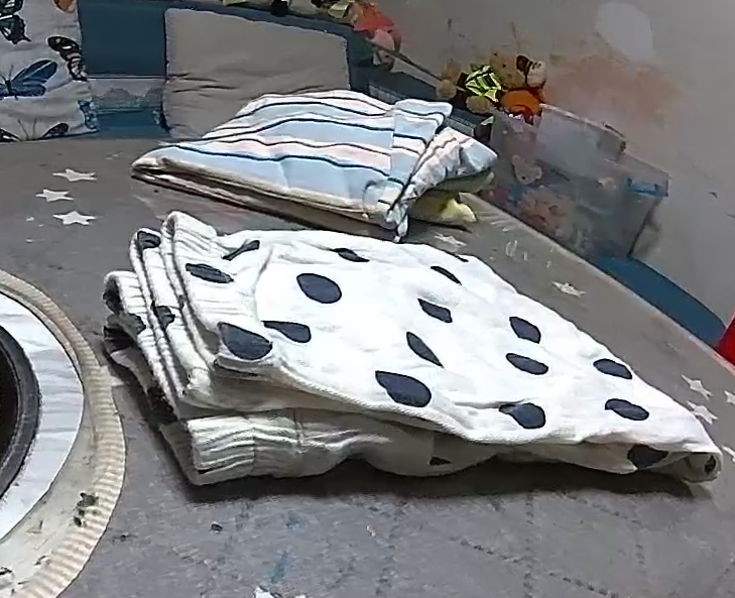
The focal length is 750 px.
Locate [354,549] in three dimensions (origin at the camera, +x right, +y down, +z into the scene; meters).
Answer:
(-0.004, 0.088, 0.256)

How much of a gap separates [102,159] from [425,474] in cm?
43.3

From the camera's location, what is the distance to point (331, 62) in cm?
243.3

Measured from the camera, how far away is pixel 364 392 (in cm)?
27.4

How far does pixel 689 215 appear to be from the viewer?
1957mm

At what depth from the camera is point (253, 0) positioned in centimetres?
239.3

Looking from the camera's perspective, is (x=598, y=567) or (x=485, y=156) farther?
(x=485, y=156)

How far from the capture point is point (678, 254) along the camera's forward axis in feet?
6.54

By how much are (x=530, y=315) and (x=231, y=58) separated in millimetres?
1987

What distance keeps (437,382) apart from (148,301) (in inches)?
4.91

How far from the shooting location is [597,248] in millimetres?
1975

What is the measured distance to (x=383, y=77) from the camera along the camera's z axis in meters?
2.58

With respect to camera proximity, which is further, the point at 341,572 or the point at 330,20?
the point at 330,20

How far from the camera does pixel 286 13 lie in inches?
97.43

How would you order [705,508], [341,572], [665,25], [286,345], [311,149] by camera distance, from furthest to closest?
[665,25] → [311,149] → [705,508] → [286,345] → [341,572]

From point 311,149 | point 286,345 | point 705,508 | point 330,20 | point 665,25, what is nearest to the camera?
point 286,345

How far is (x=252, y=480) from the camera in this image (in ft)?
0.90

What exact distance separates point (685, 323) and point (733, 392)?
125.8 centimetres

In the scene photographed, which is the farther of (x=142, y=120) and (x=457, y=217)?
(x=142, y=120)

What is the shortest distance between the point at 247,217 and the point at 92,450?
0.30 m

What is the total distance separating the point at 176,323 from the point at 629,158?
199.8 centimetres

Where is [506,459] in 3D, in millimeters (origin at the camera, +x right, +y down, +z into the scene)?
(64, 70, 331)

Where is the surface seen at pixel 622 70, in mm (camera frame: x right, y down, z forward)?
(767, -704, 2077)
